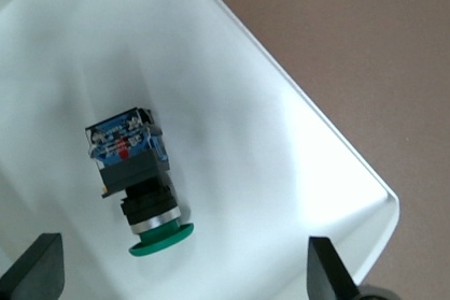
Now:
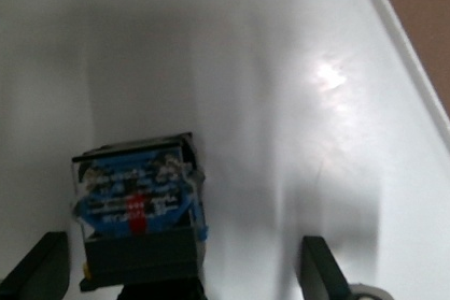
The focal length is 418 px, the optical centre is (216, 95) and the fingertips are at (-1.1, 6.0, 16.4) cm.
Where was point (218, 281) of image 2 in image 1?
[183, 189]
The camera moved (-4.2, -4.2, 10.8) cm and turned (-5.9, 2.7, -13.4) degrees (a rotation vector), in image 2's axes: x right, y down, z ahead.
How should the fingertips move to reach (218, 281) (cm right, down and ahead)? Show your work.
In image 1: (183, 189)
Lens distortion: small
Corrected for the turn = (183, 189) rotated by (5.9, -2.7, 13.4) degrees = (148, 133)
Shift in y = 133 − 281 = -148 px
Pixels from centre = 133 − 95 = 38 px
Depth = (focal length × move down − pixels from centre × move ahead) ÷ shift = (418 × (-4.2) − 38 × 10.8) ÷ (-148) = (-1755.6 − 410.4) ÷ (-148) = -2166 ÷ (-148) = 14.6 cm
Right of the camera = (x − centre x) × depth ÷ focal length = (218 − 216) × 14.6 ÷ 418 = 0.1 cm
Down from the camera = (y − centre y) × depth ÷ focal length = (281 − 95) × 14.6 ÷ 418 = 6.5 cm
From the fingertips = (right, down, depth) − fingertips = (0.1, 6.5, 14.6) − (-1.1, 6.0, 16.4) = (1.2, 0.5, -1.8) cm
Would the fingertips close on that exact spot? yes
